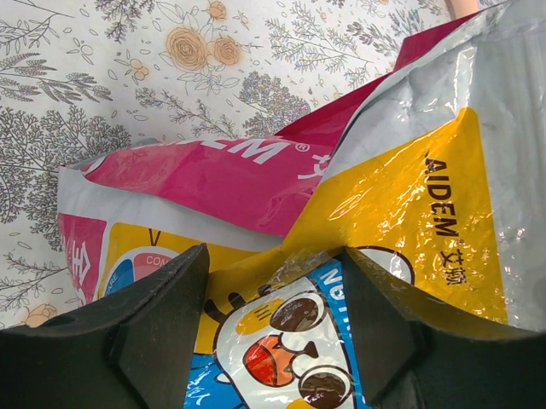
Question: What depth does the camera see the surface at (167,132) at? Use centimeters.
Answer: 31.8 cm

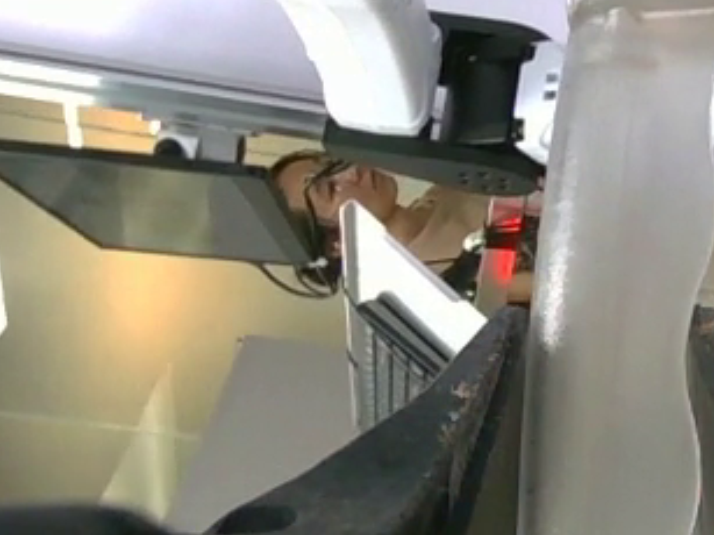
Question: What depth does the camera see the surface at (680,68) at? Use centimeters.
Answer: 12.6 cm

